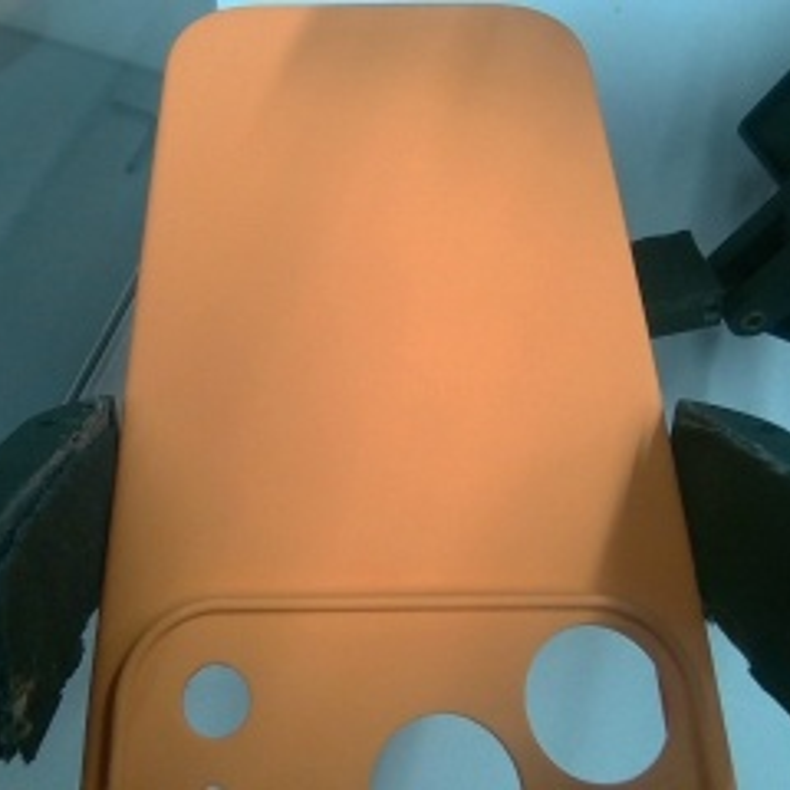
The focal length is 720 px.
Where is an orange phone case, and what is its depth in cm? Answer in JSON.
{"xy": [399, 505], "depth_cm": 8.3}
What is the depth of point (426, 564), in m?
0.080
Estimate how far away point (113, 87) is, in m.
0.218
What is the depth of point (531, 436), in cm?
8.6
